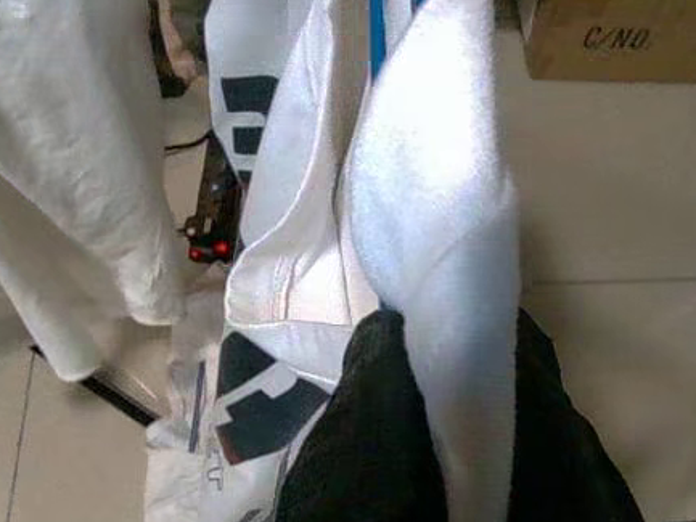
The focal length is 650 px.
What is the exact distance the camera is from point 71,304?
54.3 cm

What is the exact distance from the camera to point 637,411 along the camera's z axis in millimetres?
851

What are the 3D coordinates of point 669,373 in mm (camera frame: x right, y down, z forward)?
(439, 154, 868)

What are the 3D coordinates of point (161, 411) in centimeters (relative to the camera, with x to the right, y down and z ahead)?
(-24.7, 20.0, 87.4)

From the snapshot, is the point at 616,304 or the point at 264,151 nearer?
the point at 264,151

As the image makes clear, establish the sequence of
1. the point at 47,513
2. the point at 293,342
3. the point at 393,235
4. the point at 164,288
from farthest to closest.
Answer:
the point at 47,513 > the point at 164,288 > the point at 293,342 > the point at 393,235

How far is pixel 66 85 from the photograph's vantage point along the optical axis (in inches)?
14.61

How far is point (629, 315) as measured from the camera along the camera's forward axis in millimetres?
897

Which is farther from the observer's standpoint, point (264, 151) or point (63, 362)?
point (63, 362)

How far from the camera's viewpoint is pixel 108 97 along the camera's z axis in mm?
393

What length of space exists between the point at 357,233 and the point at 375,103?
0.02m

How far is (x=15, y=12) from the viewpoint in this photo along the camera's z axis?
323 mm

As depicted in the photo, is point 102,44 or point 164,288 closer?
point 102,44

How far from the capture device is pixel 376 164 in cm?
7.3

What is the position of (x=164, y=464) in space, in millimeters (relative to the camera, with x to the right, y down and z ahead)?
(-233, 260, 840)

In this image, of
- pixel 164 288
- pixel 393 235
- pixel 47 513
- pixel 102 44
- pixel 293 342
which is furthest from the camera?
pixel 47 513

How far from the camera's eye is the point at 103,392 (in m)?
0.89

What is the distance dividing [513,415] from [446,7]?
4.1 cm

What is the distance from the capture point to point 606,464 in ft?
0.20

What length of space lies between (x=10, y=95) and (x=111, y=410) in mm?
608

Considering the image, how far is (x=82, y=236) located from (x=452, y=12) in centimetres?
45.8

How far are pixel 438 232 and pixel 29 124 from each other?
380mm
